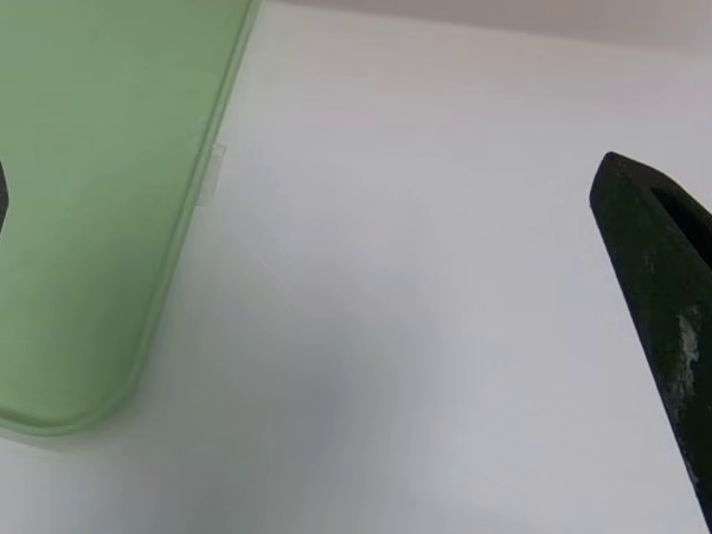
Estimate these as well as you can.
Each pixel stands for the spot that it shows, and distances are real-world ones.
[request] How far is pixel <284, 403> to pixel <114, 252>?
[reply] About 3.7 in.
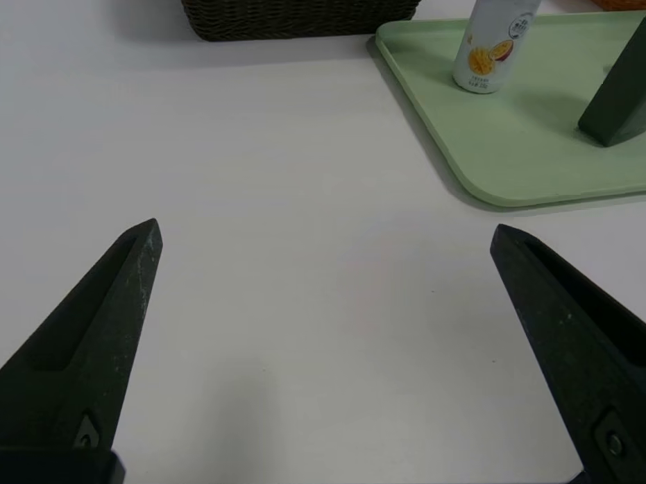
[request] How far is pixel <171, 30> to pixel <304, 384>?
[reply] About 16.0 in.
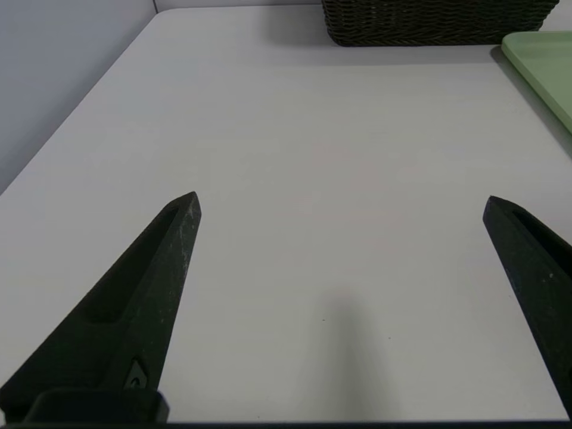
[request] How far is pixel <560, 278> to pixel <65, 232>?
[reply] About 10.4 in.
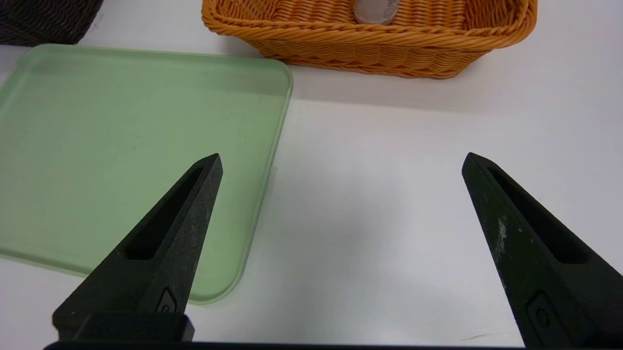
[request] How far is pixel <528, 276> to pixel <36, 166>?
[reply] About 18.5 in.
